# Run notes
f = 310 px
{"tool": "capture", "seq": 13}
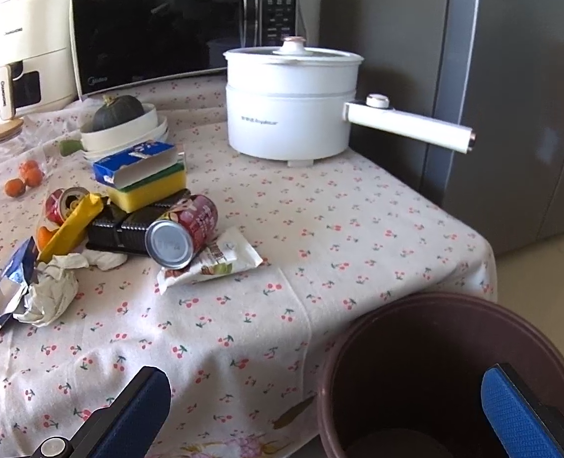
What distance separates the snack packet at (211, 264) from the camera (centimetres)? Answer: 33.5
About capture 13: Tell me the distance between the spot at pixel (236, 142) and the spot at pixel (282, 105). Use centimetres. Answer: 11.6
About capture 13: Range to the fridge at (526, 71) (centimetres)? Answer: 51.9
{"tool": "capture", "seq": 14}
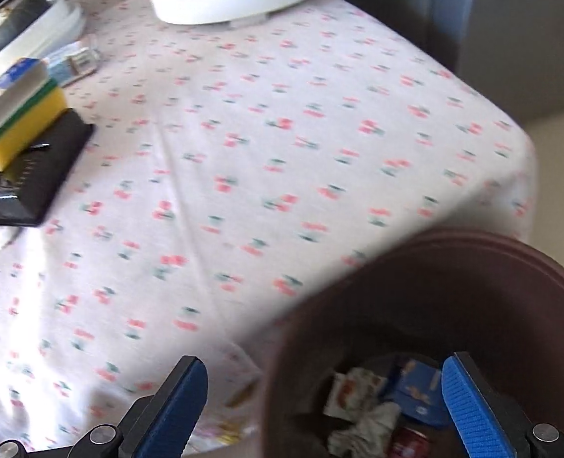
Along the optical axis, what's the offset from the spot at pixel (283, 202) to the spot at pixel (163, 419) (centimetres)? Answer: -14.1
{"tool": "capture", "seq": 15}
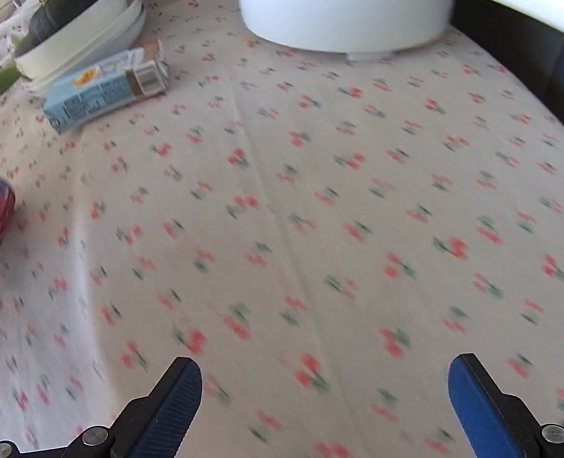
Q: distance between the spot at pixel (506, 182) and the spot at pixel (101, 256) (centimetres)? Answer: 27.2
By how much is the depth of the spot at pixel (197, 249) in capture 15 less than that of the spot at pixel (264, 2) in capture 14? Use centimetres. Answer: 13.6
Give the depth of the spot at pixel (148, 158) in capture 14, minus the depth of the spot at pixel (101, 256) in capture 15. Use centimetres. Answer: 4.4
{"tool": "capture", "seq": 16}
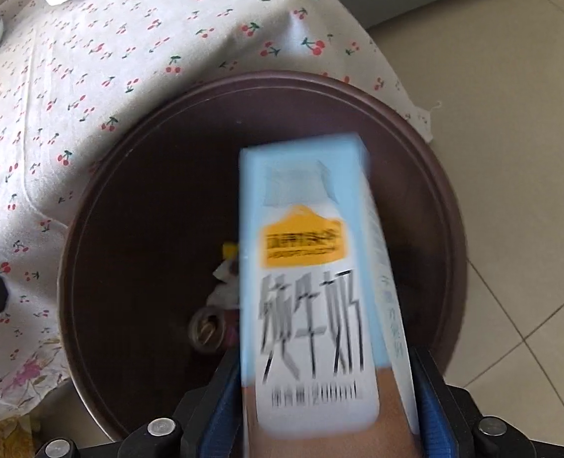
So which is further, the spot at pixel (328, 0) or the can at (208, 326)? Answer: can at (208, 326)
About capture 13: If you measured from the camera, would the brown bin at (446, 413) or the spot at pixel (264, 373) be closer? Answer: spot at pixel (264, 373)
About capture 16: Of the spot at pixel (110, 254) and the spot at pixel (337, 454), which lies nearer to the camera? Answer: spot at pixel (337, 454)
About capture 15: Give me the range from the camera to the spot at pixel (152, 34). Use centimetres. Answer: 36.7
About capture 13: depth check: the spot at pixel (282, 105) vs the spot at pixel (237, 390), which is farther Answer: spot at pixel (282, 105)
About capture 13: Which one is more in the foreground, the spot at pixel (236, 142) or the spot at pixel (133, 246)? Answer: spot at pixel (133, 246)
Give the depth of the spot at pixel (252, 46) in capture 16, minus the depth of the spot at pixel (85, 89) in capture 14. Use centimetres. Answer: -11.0
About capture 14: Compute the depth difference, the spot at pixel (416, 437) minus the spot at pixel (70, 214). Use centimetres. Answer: 11.8
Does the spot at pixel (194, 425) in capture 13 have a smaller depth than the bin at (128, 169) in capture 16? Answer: no
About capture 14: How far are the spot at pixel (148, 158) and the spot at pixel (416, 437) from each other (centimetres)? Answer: 41.8
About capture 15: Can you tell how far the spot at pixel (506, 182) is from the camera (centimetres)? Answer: 20.3
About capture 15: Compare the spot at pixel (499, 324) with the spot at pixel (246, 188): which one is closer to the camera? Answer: spot at pixel (499, 324)
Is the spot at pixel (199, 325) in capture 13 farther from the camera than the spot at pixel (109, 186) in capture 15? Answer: yes
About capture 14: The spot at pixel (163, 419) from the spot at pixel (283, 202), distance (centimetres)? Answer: 15.8
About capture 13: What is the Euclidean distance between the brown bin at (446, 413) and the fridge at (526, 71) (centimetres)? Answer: 62.5
